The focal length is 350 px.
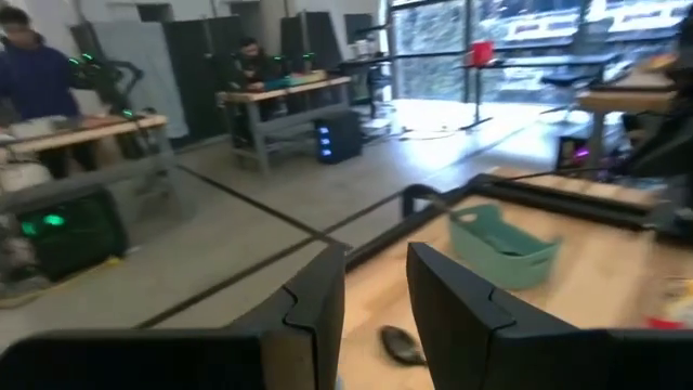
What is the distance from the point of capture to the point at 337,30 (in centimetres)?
420.5

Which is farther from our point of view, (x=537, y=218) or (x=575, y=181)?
(x=575, y=181)

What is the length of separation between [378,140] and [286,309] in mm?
4785

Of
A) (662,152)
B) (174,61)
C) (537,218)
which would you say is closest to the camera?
(662,152)

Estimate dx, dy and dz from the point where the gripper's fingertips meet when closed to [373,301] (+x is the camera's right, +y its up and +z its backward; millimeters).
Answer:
(23, -122, -371)

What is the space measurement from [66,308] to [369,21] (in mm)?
4111

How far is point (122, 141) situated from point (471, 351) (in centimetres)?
324.5

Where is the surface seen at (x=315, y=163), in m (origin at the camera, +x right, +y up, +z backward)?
(-0.386, 0.413, -4.109)

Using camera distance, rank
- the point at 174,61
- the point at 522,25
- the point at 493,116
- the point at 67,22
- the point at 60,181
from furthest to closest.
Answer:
the point at 493,116
the point at 522,25
the point at 174,61
the point at 67,22
the point at 60,181

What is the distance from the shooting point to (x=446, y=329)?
76mm

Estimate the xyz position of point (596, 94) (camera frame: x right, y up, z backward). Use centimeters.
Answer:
(119.4, 50.0, -167.4)

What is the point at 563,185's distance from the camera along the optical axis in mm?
740

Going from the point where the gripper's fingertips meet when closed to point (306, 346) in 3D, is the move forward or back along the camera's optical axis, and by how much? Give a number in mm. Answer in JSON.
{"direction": "back", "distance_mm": 58}

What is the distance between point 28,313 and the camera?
2002 mm

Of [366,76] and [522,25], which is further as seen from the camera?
[366,76]

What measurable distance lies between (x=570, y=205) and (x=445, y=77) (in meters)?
4.857

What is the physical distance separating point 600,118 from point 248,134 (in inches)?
130.54

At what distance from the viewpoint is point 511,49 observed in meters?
4.357

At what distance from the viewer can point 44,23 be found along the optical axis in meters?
3.068

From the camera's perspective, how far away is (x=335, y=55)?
13.855 ft

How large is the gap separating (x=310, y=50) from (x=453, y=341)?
4320mm

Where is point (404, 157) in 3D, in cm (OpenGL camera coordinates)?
(62.7, 45.9, -395.5)

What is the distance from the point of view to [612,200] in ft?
2.076

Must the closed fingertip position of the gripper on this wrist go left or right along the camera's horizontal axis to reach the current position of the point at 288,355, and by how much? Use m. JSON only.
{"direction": "left", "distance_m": 0.017}

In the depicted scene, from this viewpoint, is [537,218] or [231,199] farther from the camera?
[231,199]

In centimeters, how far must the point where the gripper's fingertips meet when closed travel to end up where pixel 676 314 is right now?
32.9

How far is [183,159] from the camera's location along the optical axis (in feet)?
15.857
